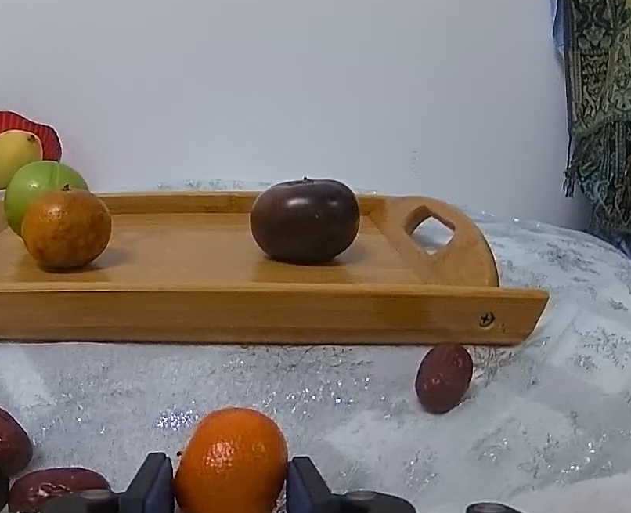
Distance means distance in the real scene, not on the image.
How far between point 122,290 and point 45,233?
0.317ft

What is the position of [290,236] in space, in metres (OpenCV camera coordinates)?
(-0.014, -0.012, 0.339)

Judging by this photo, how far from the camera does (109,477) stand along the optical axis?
16.8 centimetres

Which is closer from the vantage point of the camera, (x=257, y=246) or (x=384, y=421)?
(x=384, y=421)

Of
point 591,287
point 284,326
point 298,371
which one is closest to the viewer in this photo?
point 298,371

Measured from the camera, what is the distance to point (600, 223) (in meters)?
0.658

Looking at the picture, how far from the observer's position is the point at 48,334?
24.7 cm

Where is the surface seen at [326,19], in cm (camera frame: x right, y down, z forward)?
(2.4, -32.9, 76.3)

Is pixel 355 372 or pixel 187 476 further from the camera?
pixel 355 372

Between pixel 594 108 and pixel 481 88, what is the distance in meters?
0.165

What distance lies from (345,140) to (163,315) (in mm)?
599

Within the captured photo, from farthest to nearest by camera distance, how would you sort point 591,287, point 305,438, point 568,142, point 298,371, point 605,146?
point 568,142
point 605,146
point 591,287
point 298,371
point 305,438

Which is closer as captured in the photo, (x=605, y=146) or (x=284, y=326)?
(x=284, y=326)

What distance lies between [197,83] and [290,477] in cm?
72.9

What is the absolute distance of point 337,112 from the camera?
2.615ft

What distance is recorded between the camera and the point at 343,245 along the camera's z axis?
0.349 metres

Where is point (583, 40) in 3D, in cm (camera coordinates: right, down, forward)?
(39.2, -31.6, 73.8)

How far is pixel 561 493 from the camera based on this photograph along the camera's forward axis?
149mm

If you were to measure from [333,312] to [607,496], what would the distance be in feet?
0.470

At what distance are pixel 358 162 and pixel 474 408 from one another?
0.626 meters

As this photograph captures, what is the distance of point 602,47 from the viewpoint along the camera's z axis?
0.730m

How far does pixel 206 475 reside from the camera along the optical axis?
125mm

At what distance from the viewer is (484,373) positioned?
246 mm
